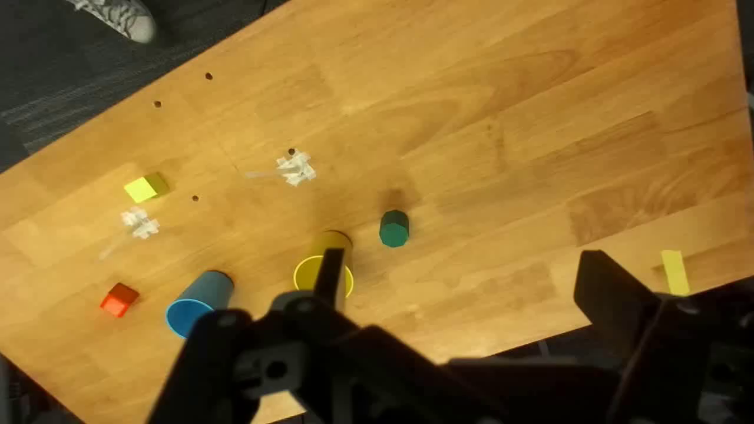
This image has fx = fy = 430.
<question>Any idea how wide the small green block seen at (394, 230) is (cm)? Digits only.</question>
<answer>3.9</answer>
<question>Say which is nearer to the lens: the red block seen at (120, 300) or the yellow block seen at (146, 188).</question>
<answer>yellow block</answer>
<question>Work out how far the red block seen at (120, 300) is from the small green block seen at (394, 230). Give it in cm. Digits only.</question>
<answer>44.4</answer>
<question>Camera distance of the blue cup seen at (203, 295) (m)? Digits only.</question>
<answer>0.598</answer>
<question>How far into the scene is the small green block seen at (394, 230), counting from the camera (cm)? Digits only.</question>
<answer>56.3</answer>
